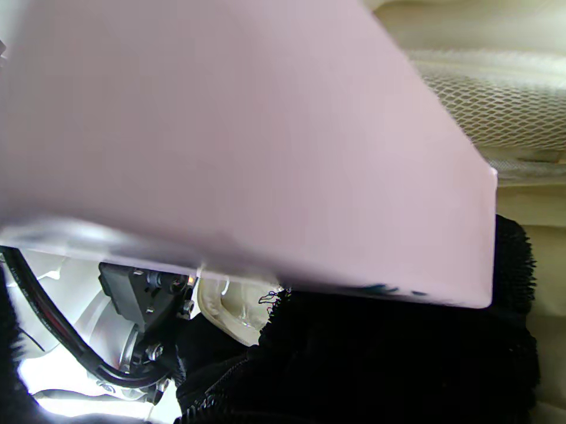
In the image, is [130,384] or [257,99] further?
[130,384]

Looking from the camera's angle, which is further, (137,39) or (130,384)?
(130,384)

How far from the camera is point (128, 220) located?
0.049 metres

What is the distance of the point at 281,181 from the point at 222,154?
11 millimetres

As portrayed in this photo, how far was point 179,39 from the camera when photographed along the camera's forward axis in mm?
52

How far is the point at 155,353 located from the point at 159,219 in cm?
16.9

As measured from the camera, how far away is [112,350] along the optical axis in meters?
0.180

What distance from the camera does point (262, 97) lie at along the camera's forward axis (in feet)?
0.189

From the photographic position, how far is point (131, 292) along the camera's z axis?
6.51 inches

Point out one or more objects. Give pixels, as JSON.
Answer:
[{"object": "mesh pocket", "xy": [521, 112]}]

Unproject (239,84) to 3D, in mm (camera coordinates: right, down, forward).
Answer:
(-7, -21, 56)

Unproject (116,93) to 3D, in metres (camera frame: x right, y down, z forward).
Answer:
(-0.023, -0.017, 0.048)

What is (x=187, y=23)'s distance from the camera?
0.053 metres

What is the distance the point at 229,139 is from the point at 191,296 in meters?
0.154

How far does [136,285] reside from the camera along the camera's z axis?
0.539 ft

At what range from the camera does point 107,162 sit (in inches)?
1.83
